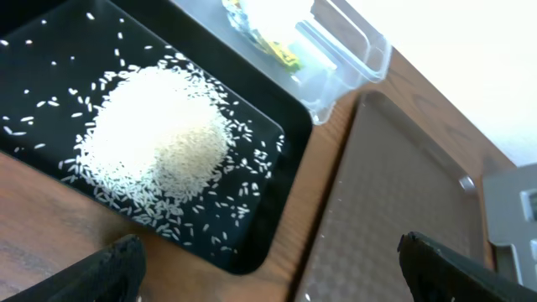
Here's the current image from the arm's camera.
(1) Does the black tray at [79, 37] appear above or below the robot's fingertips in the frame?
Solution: Above.
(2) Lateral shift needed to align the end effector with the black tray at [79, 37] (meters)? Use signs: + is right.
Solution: -0.169
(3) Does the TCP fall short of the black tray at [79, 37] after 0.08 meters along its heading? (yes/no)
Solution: Yes.
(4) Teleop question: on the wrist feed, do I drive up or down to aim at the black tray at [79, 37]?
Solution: up
